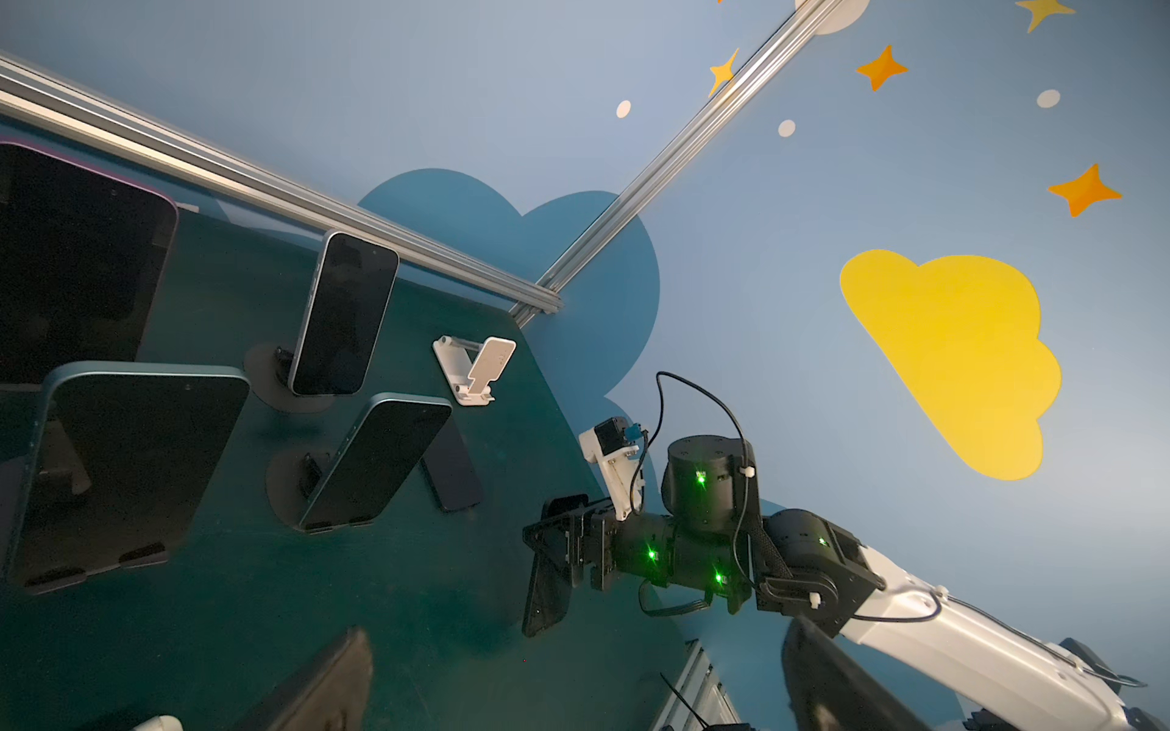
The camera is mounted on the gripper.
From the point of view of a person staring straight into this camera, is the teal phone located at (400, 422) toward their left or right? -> right
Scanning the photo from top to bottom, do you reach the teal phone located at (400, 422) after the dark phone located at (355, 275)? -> yes
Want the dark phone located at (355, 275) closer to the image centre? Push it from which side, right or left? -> left
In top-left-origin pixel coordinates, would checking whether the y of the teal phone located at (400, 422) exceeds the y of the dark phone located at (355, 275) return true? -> yes
